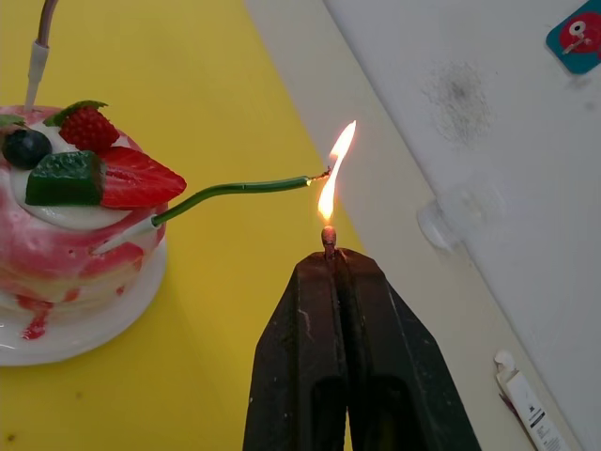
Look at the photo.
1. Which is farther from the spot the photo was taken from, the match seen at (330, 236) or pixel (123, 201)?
Farther: pixel (123, 201)
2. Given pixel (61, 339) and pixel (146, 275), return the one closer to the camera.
Pixel (61, 339) is nearer the lens.
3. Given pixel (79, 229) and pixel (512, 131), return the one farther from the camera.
That's pixel (512, 131).
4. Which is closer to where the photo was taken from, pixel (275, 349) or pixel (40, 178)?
Pixel (275, 349) sits closer.
